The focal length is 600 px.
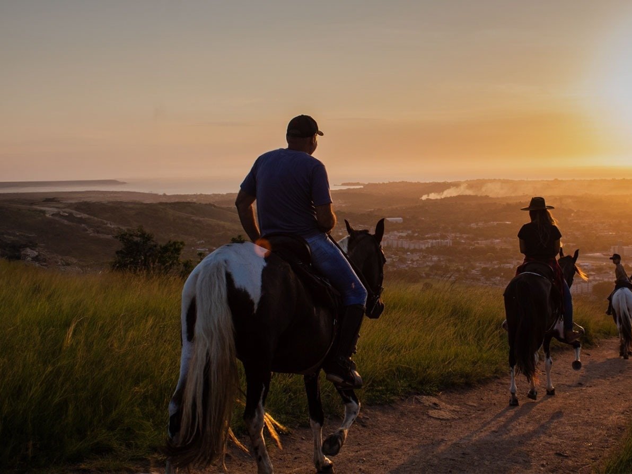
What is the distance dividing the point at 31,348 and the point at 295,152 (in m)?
3.23

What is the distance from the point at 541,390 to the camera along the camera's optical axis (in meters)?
9.09

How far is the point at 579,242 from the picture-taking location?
71.3 metres

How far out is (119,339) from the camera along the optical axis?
695cm

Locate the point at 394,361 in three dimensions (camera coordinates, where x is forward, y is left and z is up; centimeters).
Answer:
(828, -110, -173)

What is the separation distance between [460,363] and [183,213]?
70.9m

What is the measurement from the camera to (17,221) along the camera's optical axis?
47.9 meters

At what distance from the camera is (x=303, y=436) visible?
6.20 m

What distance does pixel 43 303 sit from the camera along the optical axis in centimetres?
787

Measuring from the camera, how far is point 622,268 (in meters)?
13.0

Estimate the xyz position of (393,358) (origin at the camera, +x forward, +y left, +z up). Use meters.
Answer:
(8.33, -1.09, -1.69)

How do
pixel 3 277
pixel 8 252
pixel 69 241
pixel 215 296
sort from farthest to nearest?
1. pixel 69 241
2. pixel 8 252
3. pixel 3 277
4. pixel 215 296

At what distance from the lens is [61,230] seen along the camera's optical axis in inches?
1918

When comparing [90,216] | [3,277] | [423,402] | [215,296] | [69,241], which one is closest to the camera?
[215,296]

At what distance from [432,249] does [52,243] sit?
38.0 meters

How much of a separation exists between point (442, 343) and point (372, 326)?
1355mm

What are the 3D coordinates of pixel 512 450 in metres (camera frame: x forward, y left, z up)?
(6.04, -2.03, -2.21)

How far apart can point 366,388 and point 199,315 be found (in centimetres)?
403

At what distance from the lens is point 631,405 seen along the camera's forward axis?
25.9ft

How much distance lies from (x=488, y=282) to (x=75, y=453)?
41240 millimetres

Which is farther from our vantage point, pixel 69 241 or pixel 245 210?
pixel 69 241

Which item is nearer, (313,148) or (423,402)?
(313,148)

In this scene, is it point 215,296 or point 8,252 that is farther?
point 8,252
